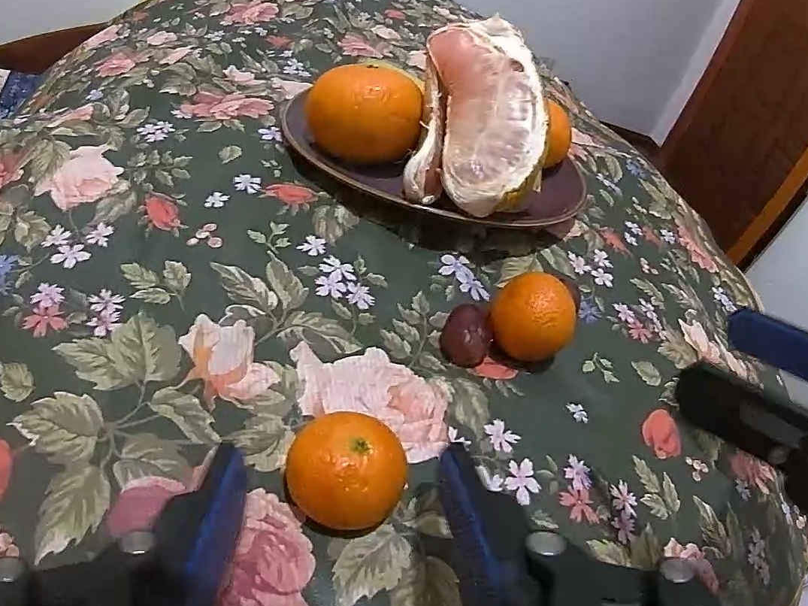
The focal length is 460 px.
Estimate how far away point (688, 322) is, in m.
0.226
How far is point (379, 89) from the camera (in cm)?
21.5
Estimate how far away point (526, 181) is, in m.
0.186
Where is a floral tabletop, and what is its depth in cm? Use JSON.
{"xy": [103, 334], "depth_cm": 14.1}
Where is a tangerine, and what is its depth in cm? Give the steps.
Position in the image: (347, 471)
Edges: (288, 450), (402, 495)
Span in the image = √((402 - 288)² + (495 - 450)²) = 123 px
True span ≈ 3.3 cm
Distance from the camera = focal length × true span / span in the image = 460 × 3.3 / 123 = 12.3 cm
